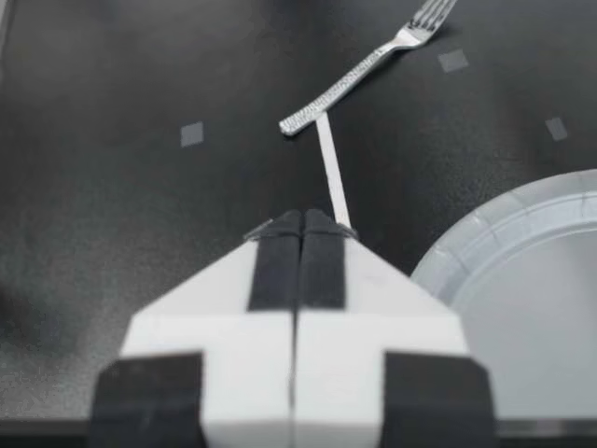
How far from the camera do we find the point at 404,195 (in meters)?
0.398

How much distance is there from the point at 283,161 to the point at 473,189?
13.9cm

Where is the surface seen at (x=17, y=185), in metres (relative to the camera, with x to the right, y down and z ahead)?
(-0.237, -0.040, 0.506)

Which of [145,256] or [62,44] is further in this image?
[62,44]

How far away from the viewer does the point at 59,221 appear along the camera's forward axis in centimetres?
46.9

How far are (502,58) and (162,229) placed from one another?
281 millimetres

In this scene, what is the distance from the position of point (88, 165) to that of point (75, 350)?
168 mm

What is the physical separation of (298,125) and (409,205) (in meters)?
0.114

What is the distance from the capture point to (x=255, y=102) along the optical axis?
483 mm

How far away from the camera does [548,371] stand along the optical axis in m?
0.314

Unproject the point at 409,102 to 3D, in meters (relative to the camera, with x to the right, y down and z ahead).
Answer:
(0.084, -0.097, 0.440)

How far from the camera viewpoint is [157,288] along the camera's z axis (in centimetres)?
40.9

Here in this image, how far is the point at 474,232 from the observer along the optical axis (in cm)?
35.9

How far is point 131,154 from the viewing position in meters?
0.488

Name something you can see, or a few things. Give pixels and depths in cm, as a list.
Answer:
- fork (365, 70): 46.2 cm
- plate (484, 245): 35.5 cm

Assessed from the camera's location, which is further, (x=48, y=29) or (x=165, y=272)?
(x=48, y=29)

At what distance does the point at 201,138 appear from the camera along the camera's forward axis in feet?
1.565
